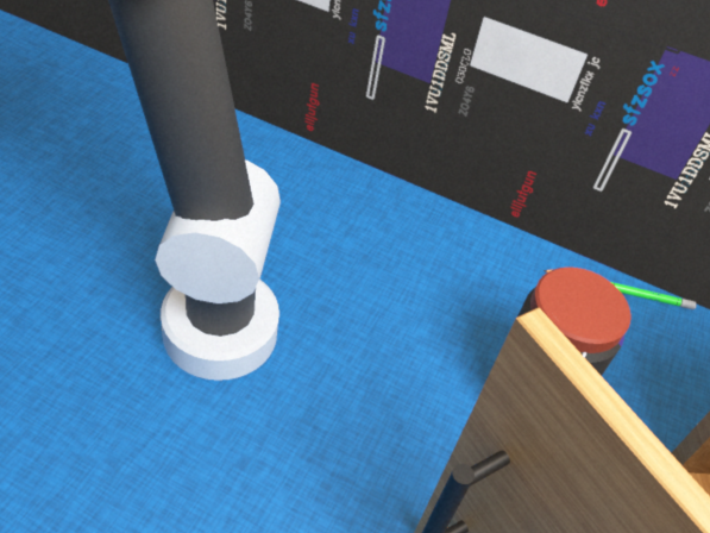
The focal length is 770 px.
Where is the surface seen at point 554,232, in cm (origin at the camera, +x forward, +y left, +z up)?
(118.0, -30.5, 5.2)

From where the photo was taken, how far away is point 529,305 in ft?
1.795

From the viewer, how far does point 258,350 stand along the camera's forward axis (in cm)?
59.2

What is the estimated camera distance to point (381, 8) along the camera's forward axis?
1.059m

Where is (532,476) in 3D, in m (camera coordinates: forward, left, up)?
(0.380, -0.087, -0.103)

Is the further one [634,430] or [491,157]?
[491,157]

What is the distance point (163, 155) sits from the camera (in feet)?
1.513

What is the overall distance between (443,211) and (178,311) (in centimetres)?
29.2

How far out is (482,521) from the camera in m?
0.440

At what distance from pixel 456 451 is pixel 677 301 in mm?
371

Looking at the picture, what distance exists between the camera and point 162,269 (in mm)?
518

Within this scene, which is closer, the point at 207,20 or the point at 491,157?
the point at 207,20

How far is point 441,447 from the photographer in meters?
0.590

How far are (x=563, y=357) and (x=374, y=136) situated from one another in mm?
912

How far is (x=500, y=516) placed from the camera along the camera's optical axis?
1.381ft

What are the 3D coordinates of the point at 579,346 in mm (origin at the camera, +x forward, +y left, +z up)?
(517, -150, -54)

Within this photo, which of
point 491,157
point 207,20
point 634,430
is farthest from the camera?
point 491,157

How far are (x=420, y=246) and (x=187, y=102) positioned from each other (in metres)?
0.344

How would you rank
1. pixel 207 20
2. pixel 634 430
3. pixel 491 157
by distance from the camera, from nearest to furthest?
pixel 634 430, pixel 207 20, pixel 491 157

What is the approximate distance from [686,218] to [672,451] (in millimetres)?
557

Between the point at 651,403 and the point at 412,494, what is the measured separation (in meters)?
0.225

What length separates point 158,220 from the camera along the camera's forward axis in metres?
0.704
